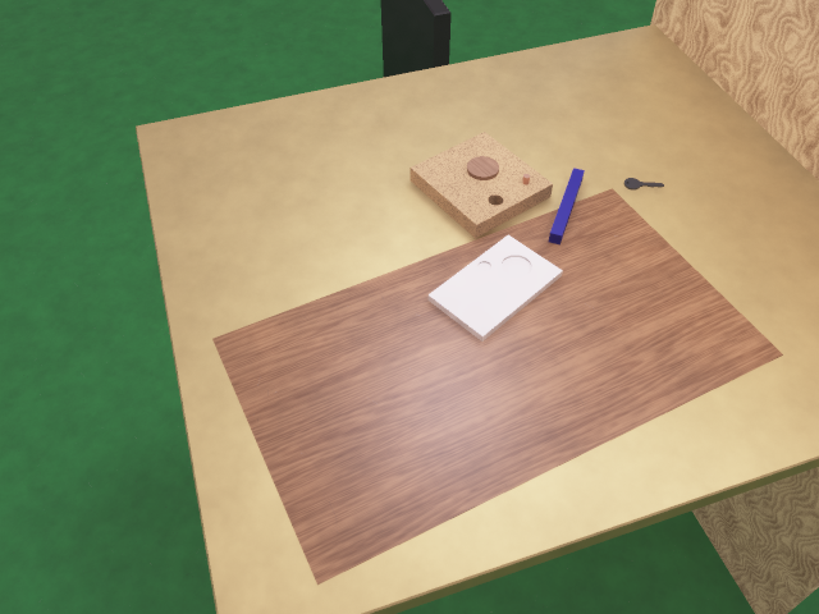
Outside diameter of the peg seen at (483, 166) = 4.5 centimeters
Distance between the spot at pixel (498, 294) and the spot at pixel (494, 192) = 17.4 centimeters
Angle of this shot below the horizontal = 50 degrees
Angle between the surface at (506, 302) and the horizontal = 0 degrees
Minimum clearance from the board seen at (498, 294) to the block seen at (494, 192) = 2.8 centimeters
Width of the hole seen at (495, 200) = 2.1 centimeters
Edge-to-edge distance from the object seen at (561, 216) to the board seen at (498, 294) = 3.6 centimeters
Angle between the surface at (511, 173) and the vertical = 90 degrees
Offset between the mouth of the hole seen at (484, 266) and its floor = 0.3 centimeters
